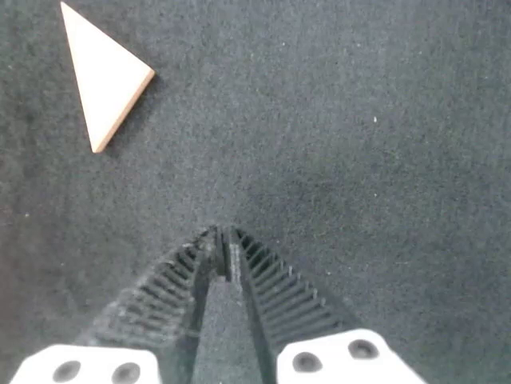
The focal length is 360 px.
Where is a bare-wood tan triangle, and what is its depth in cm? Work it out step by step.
Position in the image: (102, 72)
Edge pixels: (76, 78), (144, 63)
Span in pixels = sqrt((144 - 76)^2 + (78 - 63)^2) = 70 px
True span ≈ 2.3 cm
Depth = focal length * true span / span in pixels = 360 * 2.3 / 70 = 11.8 cm
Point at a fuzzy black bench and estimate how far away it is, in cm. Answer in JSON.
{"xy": [359, 120], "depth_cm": 13.2}
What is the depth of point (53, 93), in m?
0.127
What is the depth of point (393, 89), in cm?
13.1
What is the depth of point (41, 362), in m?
0.072
